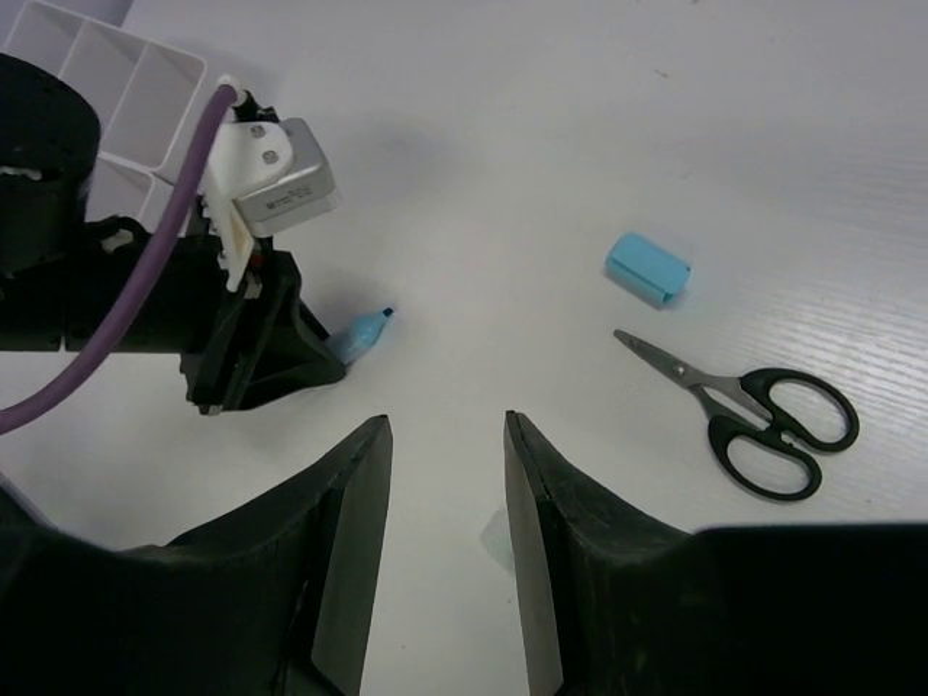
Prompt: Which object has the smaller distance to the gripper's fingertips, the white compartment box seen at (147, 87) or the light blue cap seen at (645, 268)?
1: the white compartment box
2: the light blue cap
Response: 2

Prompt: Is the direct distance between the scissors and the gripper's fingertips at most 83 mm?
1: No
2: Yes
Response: 1

